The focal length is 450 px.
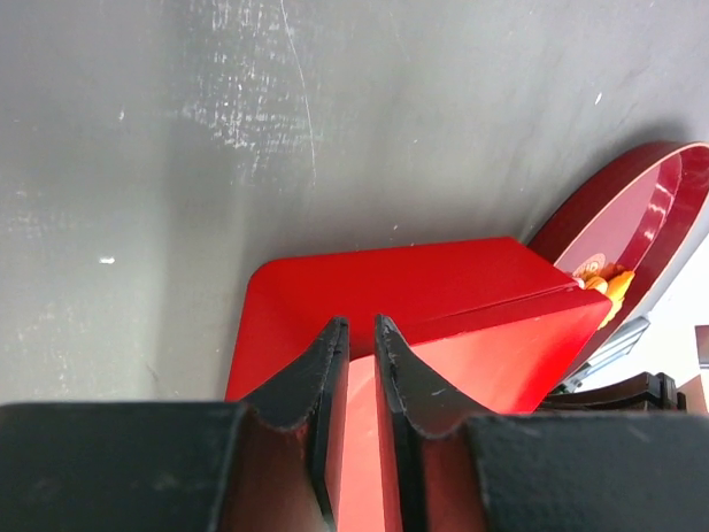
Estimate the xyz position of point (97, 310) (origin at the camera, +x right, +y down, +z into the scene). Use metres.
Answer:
(-0.091, 0.016, 0.158)

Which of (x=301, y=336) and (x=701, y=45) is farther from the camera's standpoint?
(x=701, y=45)

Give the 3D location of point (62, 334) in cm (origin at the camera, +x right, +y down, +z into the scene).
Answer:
(-10.1, 2.4, 15.5)

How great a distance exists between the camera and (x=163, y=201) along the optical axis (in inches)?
5.87

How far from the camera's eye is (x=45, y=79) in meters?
0.113

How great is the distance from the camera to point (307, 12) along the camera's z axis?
14.1 cm

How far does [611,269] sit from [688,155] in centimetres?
13.5

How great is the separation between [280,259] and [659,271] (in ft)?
1.575

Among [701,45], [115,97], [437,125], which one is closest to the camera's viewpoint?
[115,97]

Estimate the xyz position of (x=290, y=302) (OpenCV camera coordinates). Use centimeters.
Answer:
(-2.4, 1.4, 17.0)

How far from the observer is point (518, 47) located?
0.203 m

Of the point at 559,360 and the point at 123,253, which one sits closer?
the point at 123,253

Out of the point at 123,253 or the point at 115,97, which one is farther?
the point at 123,253

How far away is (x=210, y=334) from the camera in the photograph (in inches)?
7.68

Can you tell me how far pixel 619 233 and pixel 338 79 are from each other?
1.245 ft

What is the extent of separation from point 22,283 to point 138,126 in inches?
2.40

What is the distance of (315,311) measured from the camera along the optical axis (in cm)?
16.7

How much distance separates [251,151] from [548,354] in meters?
0.192

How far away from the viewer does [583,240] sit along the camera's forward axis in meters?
0.376

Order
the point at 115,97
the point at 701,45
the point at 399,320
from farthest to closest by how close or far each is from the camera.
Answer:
1. the point at 701,45
2. the point at 399,320
3. the point at 115,97

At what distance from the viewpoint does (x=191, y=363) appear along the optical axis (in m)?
0.199

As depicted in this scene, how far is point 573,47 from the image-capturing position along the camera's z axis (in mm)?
227

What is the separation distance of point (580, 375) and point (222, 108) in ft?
2.170
